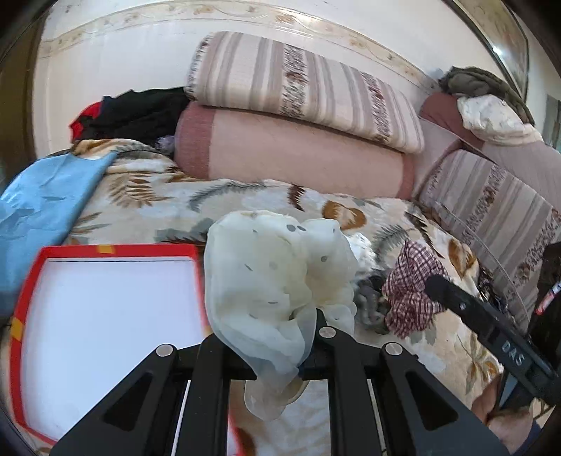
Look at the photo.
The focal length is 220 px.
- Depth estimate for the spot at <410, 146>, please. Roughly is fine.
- 22 in
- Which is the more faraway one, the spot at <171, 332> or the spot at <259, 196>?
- the spot at <259, 196>
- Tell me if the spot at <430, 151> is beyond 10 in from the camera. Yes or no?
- yes
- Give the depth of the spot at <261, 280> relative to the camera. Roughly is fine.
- 3 in
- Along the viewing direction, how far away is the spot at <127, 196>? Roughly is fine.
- 14 in
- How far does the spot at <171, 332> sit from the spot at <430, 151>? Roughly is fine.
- 38 in
